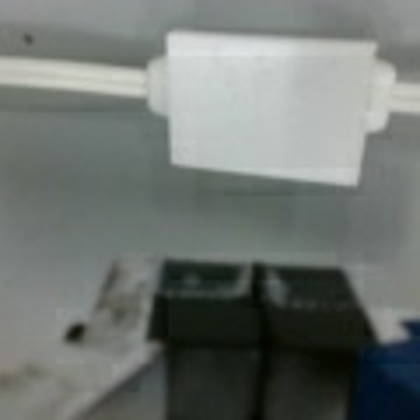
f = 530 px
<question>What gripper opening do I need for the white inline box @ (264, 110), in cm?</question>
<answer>~3.0 centimeters</answer>
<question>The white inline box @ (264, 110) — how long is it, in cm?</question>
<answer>~5.8 centimeters</answer>
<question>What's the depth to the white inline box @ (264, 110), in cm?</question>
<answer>~11.5 centimeters</answer>
